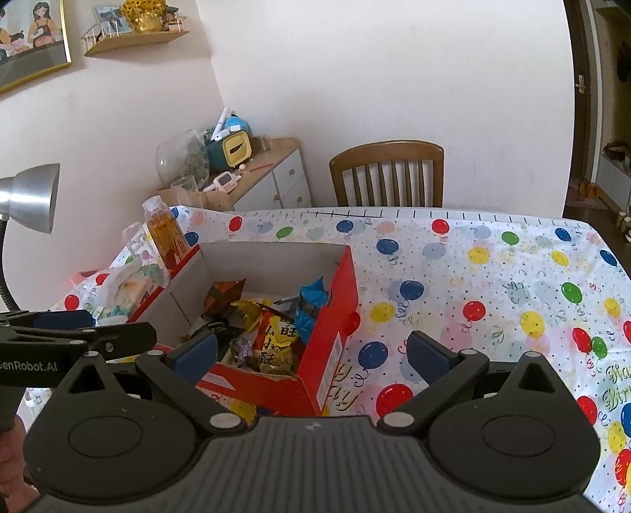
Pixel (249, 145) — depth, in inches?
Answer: 45.6 inches
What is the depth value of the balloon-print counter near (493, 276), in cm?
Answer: 42.2 centimetres
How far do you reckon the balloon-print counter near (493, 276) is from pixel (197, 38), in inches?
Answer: 56.6 inches
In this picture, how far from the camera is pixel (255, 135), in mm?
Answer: 1293 millimetres
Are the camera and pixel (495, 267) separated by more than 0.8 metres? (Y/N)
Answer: N
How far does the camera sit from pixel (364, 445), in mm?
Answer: 49 millimetres
